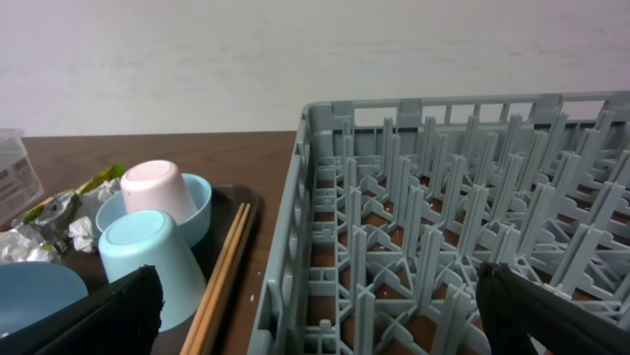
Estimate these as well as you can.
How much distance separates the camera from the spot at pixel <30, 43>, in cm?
57

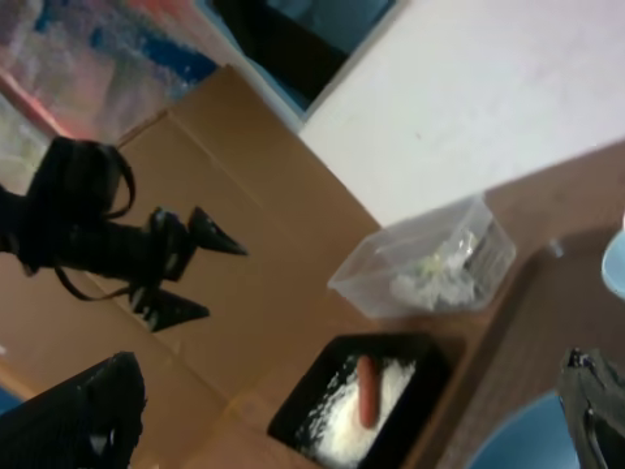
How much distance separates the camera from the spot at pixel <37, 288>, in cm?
86

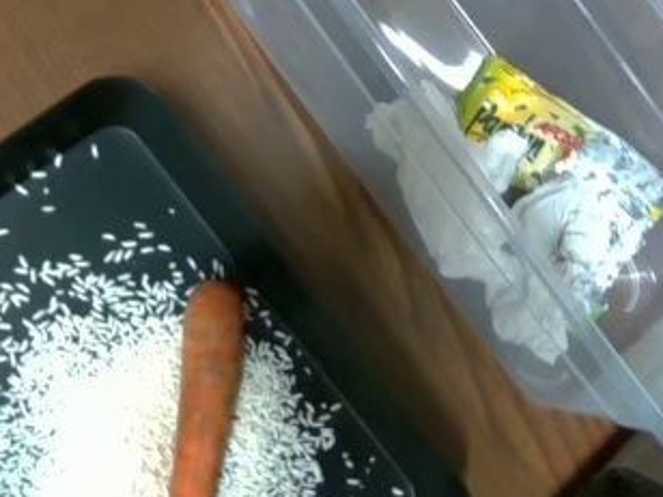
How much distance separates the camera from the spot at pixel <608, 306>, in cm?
41

